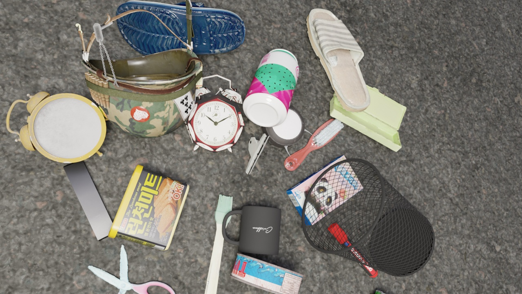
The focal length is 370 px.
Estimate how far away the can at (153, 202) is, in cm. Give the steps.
Edges: (162, 175), (136, 243)
Actual span ≈ 13.0 cm
Span in the image = √((162 − 136)² + (243 − 175)²) = 73 px
Distance from the camera = focal length × actual span / span in the image = 370 × 13.0 / 73 = 65.9 cm
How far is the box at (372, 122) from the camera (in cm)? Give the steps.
Edges: (329, 104), (401, 143)
Actual span ≈ 19.1 cm
Span in the image = √((401 − 329)² + (143 − 104)²) = 82 px
Distance from the camera = focal length × actual span / span in the image = 370 × 19.1 / 82 = 86.2 cm
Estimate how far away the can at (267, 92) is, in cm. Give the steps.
Edges: (288, 50), (258, 125)
Actual span ≈ 16.5 cm
Span in the image = √((288 − 258)² + (125 − 50)²) = 81 px
Distance from the camera = focal length × actual span / span in the image = 370 × 16.5 / 81 = 75.4 cm
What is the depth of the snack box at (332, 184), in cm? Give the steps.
Edges: (296, 209), (354, 172)
Actual span ≈ 14.9 cm
Span in the image = √((354 − 296)² + (209 − 172)²) = 69 px
Distance from the camera = focal length × actual span / span in the image = 370 × 14.9 / 69 = 79.9 cm
